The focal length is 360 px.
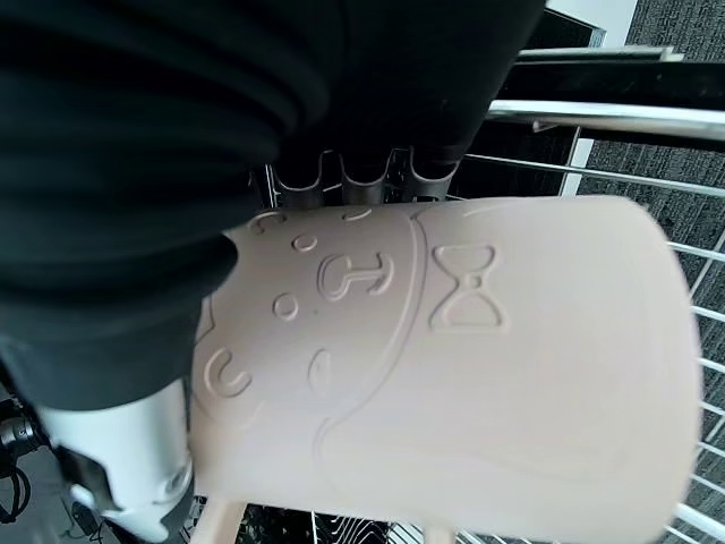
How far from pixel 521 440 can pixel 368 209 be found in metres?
0.07

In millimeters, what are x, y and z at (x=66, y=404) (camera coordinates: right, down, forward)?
(-49, 20, 63)

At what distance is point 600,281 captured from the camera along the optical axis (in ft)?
0.25

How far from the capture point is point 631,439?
0.07 meters

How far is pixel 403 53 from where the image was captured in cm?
6.4

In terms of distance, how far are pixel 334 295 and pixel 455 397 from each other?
0.114ft

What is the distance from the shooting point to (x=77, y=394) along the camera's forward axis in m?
0.06

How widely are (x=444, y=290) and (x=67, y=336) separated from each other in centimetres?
7.0

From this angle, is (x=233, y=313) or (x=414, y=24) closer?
(x=414, y=24)

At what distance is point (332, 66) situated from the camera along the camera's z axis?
61 millimetres

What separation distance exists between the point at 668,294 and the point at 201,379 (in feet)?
0.34

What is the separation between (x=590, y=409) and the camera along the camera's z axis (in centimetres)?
6.9

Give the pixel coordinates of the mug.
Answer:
[476,340]

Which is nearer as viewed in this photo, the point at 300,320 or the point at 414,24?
the point at 414,24

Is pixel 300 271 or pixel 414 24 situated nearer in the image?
pixel 414 24

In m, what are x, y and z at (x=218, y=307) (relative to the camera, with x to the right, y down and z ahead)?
(-0.032, 0.005, 0.091)

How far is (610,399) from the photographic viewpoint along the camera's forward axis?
0.07 metres

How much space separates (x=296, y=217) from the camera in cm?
10.2
